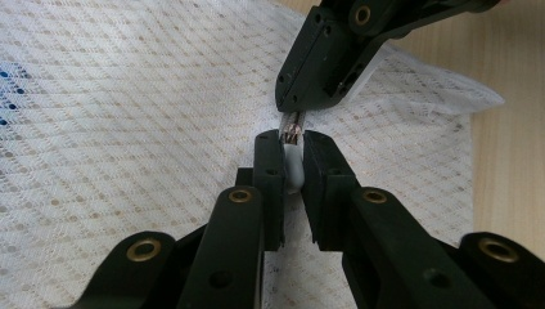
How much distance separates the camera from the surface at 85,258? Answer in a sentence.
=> It's 0.092 metres away.
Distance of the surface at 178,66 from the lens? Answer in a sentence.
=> The surface at 178,66 sits about 0.124 metres away.
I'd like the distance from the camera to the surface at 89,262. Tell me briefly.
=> Depth: 0.092 metres.
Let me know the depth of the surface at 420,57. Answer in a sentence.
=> That's 0.144 metres.
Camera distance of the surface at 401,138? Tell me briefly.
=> 0.125 metres from the camera.
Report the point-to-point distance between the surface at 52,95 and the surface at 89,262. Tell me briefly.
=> 0.065 metres
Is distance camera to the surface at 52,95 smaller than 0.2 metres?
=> yes
